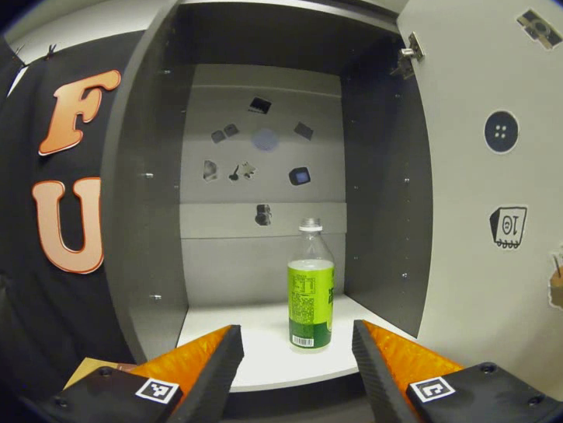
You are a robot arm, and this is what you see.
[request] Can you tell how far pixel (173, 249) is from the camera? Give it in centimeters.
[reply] About 40 cm.
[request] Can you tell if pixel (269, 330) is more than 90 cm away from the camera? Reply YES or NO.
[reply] NO.
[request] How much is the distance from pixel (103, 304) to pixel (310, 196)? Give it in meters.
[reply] About 0.67 m.
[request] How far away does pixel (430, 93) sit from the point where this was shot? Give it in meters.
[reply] About 0.26 m.
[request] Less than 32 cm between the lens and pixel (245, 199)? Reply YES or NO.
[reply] NO.
